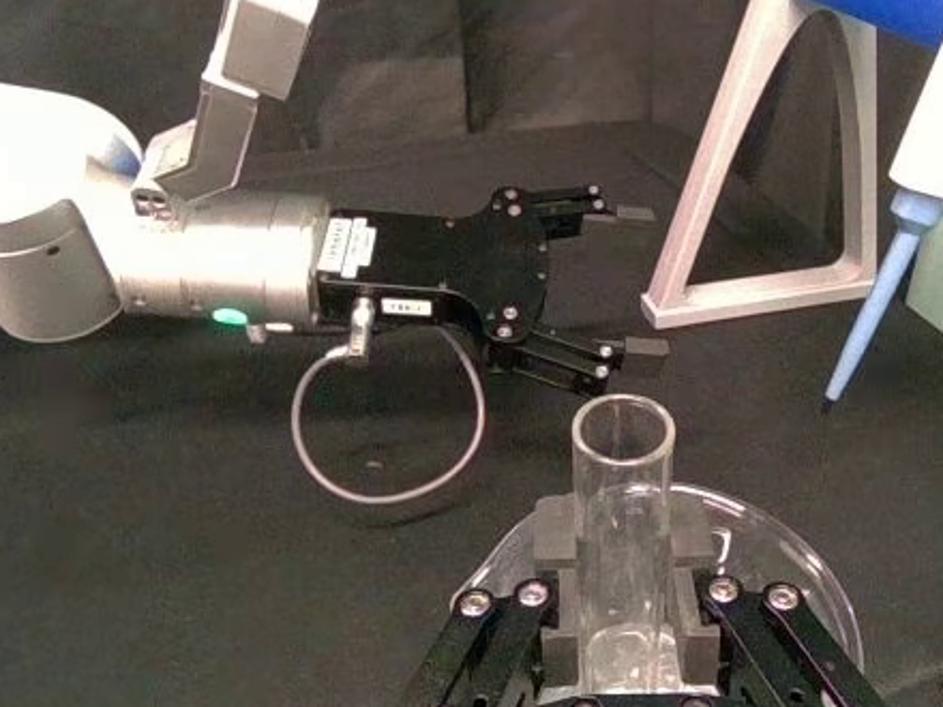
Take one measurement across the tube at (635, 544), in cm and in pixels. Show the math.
Physical size ≈ 1.5 cm
Opposite edges: (577, 544), (669, 544)
Size in pixels = 669 − 577 = 92 px
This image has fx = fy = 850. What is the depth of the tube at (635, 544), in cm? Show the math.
Distance = focal length × physical size / size in pixels = 850 × 1.5 / 92 = 13.9 cm
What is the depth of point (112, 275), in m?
0.339
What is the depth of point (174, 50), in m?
0.698
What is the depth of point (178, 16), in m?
0.685
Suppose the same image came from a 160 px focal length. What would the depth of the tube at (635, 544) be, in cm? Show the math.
Distance = focal length × physical size / size in pixels = 160 × 1.5 / 92 = 2.6 cm
